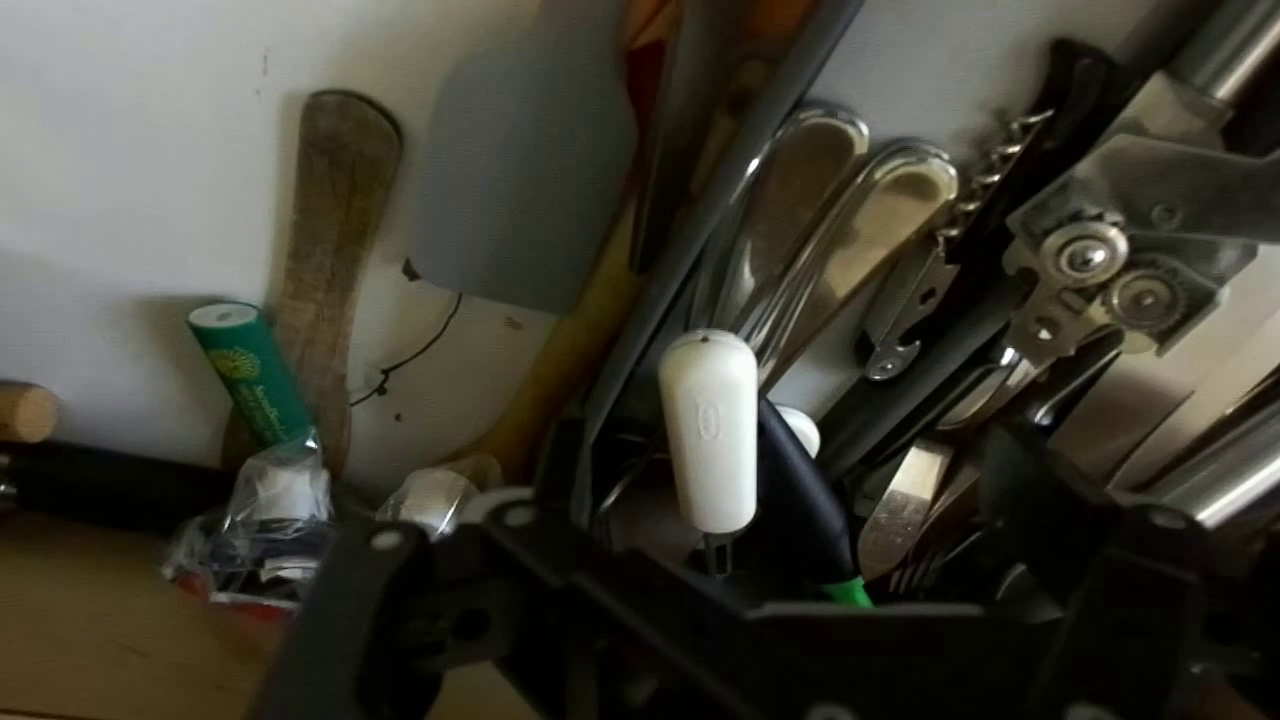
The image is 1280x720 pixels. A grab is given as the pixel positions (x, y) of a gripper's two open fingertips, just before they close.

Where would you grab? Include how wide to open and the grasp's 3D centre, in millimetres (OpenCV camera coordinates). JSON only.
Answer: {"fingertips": [[637, 434], [785, 421]], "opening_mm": 51, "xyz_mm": [23, 22, 251]}

